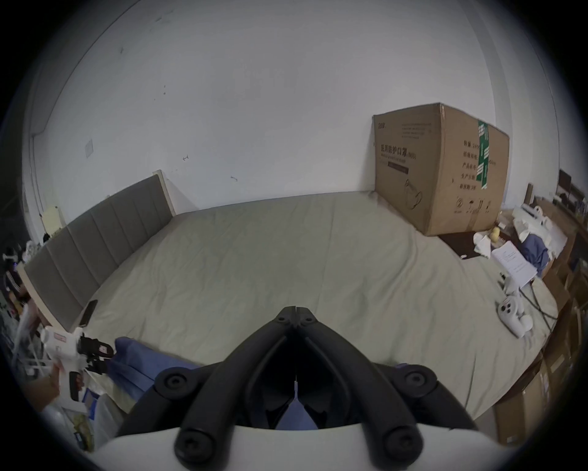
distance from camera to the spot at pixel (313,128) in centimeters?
90.9 cm
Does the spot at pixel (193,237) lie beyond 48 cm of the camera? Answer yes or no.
Yes
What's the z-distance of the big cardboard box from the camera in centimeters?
42.3 cm
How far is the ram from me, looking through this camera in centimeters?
No ram visible
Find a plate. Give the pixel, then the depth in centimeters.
Not in view
